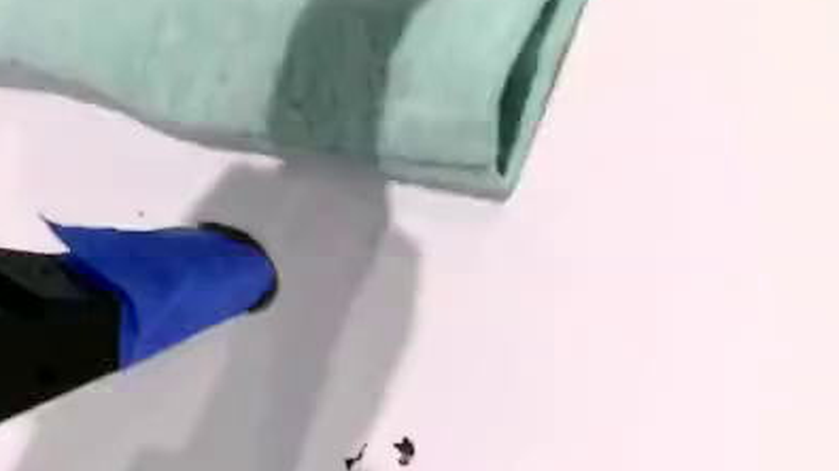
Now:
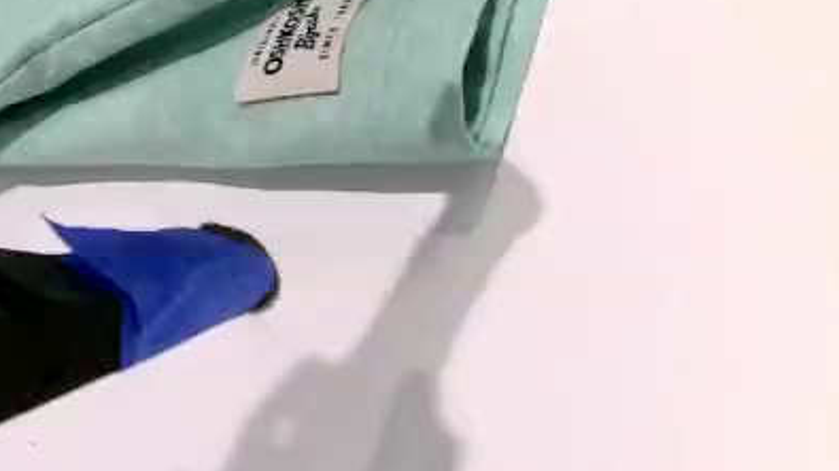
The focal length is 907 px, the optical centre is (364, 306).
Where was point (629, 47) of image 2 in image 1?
out of view
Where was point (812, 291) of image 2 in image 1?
out of view
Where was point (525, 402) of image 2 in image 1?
[838, 271]
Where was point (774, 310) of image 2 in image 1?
out of view
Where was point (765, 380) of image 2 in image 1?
out of view
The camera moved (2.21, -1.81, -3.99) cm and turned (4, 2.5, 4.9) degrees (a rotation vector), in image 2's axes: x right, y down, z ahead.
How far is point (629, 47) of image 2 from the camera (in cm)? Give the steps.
Same point in image 1: out of view, so can't triangulate
Depth by eye ≈ 15.2 cm
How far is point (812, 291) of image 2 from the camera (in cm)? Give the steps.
Same point in image 1: out of view, so can't triangulate
Depth by eye ≈ 12.9 cm
